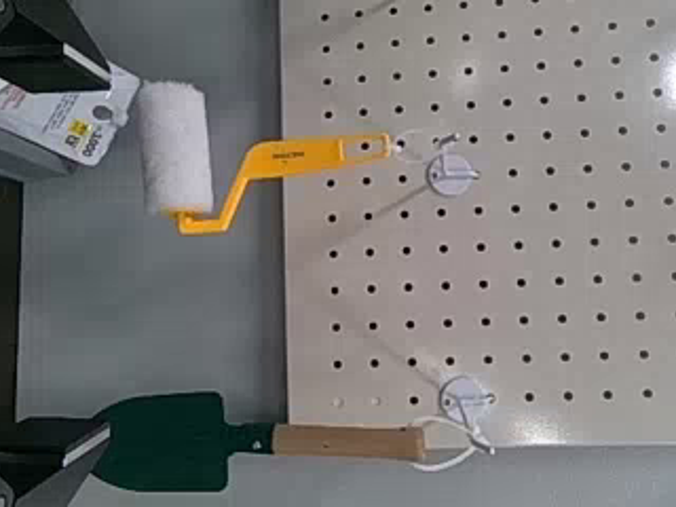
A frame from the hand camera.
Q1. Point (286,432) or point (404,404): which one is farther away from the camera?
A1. point (404,404)

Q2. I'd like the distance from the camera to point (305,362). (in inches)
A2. 14.1

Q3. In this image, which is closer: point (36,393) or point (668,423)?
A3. point (668,423)

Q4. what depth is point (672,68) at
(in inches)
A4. 14.2

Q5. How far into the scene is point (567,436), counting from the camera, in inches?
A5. 13.4

